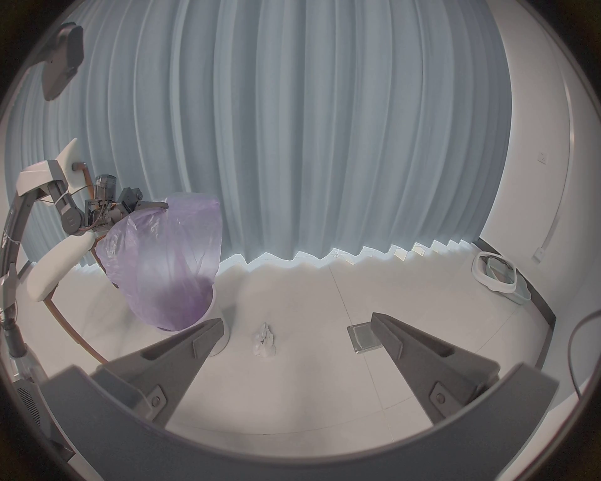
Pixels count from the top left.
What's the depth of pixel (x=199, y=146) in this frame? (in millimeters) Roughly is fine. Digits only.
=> 535
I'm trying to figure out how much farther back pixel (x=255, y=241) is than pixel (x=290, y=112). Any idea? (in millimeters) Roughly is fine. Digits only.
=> 340
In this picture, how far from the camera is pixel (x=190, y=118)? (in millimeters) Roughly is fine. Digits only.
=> 457
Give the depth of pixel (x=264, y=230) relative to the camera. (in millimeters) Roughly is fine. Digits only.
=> 844
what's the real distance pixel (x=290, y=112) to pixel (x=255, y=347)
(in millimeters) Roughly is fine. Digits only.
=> 834
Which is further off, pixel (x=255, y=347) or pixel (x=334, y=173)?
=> pixel (x=334, y=173)
